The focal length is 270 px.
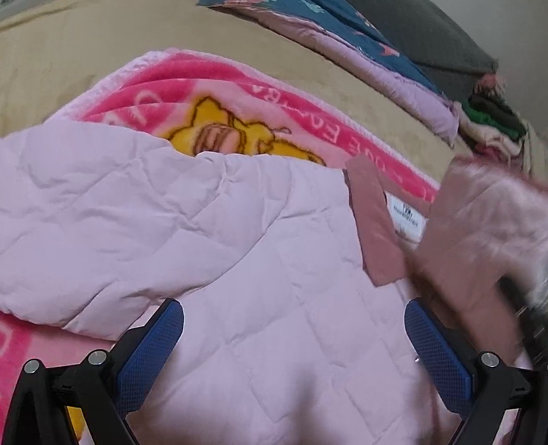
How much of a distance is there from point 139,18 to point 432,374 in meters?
0.86

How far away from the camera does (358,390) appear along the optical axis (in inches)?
7.36

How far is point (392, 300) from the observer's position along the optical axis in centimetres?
26.7

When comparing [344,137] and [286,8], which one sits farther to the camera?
[286,8]

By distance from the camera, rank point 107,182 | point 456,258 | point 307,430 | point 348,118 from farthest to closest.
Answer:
point 348,118
point 456,258
point 107,182
point 307,430

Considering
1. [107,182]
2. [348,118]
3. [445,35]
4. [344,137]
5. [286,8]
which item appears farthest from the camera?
[445,35]

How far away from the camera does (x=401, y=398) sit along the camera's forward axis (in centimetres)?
19.6

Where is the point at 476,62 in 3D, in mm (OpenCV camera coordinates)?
(1366, -1125, 1221)

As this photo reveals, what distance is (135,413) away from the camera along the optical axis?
115mm

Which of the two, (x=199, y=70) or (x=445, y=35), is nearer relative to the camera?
(x=199, y=70)

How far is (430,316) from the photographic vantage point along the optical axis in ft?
0.29

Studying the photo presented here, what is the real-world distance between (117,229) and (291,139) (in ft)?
0.94

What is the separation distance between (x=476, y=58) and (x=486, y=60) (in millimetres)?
111

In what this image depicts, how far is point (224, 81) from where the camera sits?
1.207ft

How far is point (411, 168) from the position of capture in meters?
0.55

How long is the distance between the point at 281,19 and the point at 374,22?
92.1 centimetres

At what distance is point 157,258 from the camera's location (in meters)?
0.17

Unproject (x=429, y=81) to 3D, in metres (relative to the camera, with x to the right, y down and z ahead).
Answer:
(0.691, -0.651, 0.960)

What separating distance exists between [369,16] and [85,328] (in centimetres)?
187.3

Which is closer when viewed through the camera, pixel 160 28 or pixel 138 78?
pixel 138 78

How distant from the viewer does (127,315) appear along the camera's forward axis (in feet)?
0.48

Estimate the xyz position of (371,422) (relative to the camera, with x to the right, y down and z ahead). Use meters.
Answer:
(0.078, 0.167, 0.170)

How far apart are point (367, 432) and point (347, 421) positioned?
0.082 ft
